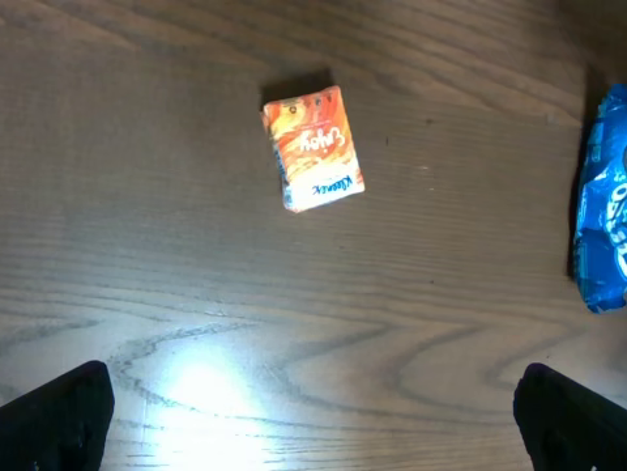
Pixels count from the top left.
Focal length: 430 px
Figure out whether the point at column 183, row 391 or the point at column 466, row 284 is nearer the camera. point at column 183, row 391
How far away does the point at column 557, row 319 sit from the point where this was shot, in mm? 384
Is it the point at column 609, row 335 or the point at column 480, row 41 that's farther from the camera? point at column 609, row 335
Need the farther of the point at column 325, row 401 and the point at column 106, row 104 from the camera. point at column 325, row 401
Measure the straight-line distance from the point at column 106, row 104 to the point at column 480, row 41. (in mm) 281
